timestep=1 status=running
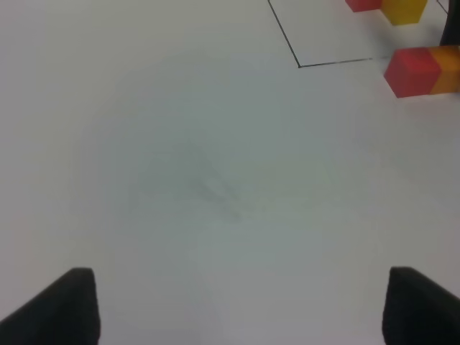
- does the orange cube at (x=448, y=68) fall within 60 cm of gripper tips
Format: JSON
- {"answer": true}
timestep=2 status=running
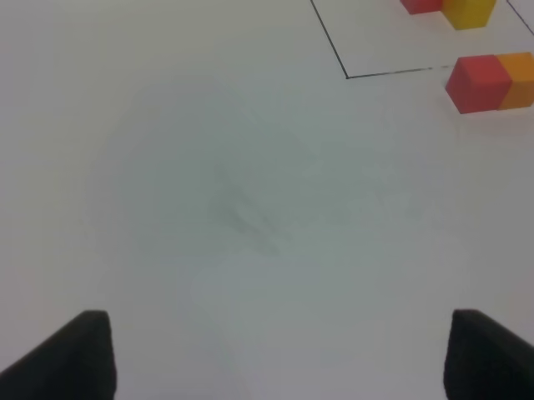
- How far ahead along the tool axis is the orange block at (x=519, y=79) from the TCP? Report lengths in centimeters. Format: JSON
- {"answer_cm": 32.4}
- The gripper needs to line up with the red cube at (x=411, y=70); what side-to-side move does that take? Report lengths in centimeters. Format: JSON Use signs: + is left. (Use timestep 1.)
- {"left_cm": -17.4}
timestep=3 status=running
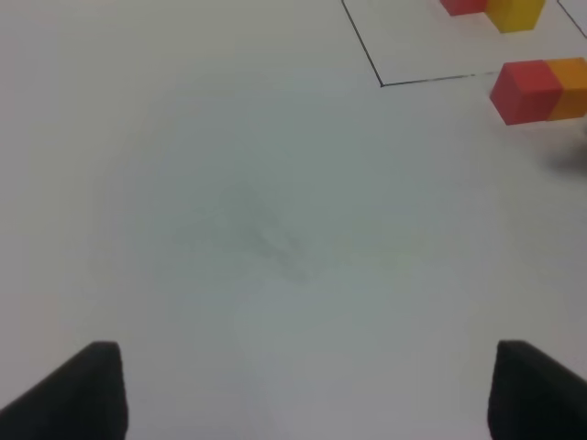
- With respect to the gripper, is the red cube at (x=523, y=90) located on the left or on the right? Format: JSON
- {"answer": "right"}
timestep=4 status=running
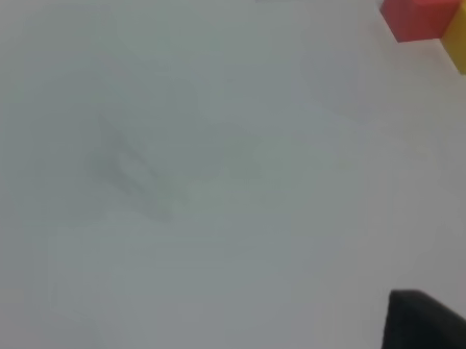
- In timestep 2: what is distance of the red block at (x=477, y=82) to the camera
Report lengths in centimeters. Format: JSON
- {"answer_cm": 42.7}
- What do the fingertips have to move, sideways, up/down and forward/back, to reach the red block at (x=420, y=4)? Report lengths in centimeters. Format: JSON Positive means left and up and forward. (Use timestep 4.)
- {"left_cm": -17.1, "up_cm": 0.2, "forward_cm": 33.0}
